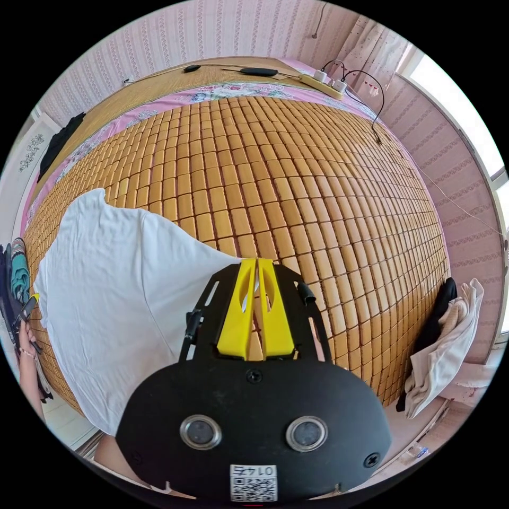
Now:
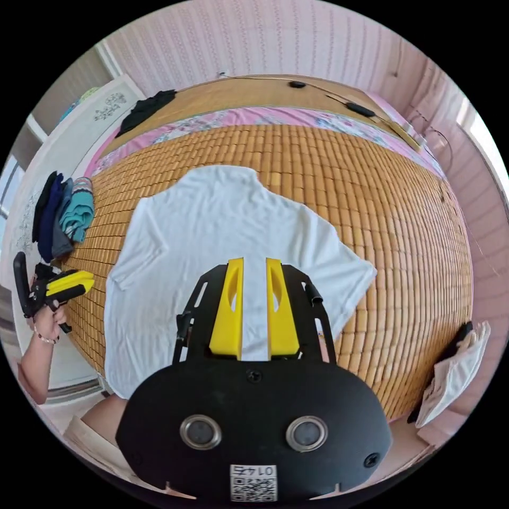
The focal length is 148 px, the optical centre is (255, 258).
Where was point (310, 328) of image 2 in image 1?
on the gripper
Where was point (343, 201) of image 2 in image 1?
[201, 179]
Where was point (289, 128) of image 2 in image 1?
[159, 117]
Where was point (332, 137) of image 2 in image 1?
[207, 107]
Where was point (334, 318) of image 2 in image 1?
hidden
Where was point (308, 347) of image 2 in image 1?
on the gripper
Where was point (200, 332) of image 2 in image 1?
on the gripper
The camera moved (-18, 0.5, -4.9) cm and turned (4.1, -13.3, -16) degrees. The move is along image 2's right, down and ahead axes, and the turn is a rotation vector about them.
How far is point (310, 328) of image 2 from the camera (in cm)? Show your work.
Match in image 1: it moves with the camera, so can't triangulate
Depth by eye ≈ 6.5 cm
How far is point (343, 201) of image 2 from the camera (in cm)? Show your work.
Match in image 1: (201, 179)
Lens distortion: too large to triangulate
Depth by eye ≈ 25.8 cm
